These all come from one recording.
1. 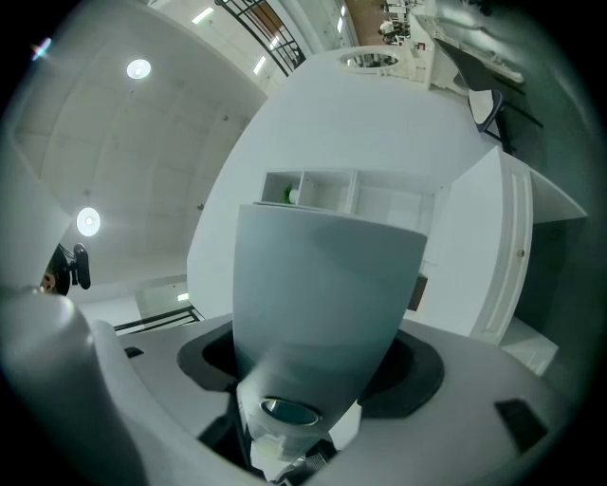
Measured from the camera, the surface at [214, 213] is 5.4 feet away.
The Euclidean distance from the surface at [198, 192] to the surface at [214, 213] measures 8.2 feet.
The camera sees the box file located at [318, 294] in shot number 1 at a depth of 0.2 feet.
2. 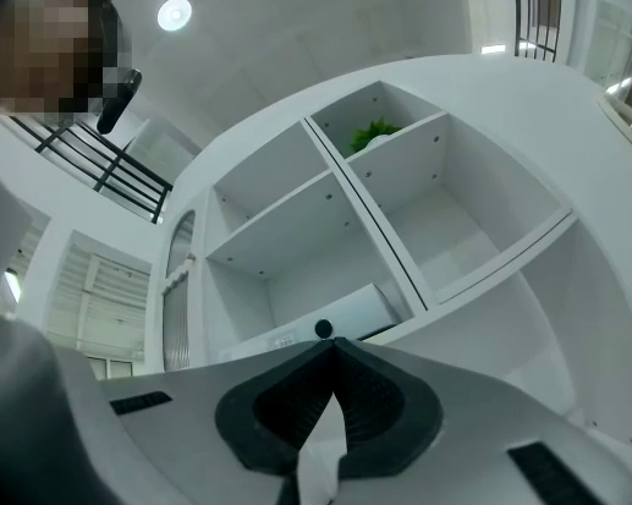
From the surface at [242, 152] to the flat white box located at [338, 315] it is 4.7 feet.
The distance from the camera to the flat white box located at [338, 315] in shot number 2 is 0.8 feet.
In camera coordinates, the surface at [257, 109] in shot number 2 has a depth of 9.0 feet.
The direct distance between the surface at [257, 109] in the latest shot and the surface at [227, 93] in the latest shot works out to 1.9 feet.
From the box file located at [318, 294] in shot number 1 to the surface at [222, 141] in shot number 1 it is 16.6 feet.
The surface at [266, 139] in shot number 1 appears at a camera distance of 4.3 feet.
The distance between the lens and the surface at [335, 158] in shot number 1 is 3.1 feet.
